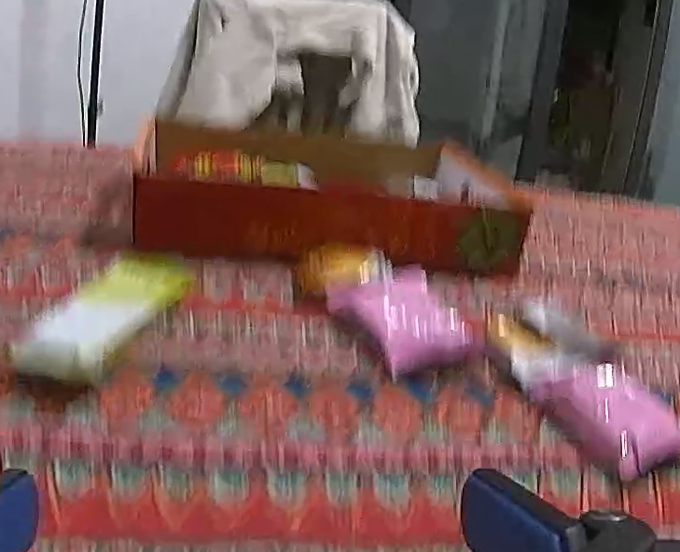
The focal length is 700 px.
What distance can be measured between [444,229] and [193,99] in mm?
998

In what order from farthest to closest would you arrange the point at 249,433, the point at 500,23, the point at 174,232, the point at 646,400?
1. the point at 500,23
2. the point at 174,232
3. the point at 646,400
4. the point at 249,433

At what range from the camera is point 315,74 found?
1.47 meters

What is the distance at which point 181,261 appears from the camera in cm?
51.4

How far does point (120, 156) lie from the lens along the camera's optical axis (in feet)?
2.55

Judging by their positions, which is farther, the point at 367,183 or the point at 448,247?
the point at 367,183

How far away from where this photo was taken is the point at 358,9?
1443mm

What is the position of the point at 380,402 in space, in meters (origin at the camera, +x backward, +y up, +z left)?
(-0.380, -0.069, -0.023)

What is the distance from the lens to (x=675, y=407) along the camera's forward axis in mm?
425

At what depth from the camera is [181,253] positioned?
52.1cm

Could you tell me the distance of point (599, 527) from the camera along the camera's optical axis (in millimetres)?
97

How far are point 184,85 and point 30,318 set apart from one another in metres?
1.12

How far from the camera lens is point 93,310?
374 millimetres

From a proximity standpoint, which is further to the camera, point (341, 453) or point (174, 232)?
point (174, 232)

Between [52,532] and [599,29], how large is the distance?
12.260 ft

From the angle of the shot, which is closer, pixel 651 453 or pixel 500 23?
pixel 651 453

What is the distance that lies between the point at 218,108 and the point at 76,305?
1117 millimetres

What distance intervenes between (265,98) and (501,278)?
0.98 m

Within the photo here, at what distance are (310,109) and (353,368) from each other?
1175 mm

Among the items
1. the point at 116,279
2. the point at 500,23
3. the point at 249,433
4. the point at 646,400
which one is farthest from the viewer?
the point at 500,23

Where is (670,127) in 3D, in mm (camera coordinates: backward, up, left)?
(-2506, 590, -1319)

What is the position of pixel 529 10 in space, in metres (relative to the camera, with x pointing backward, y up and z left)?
(-2.539, 1.036, -0.763)

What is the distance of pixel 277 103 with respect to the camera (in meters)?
1.48
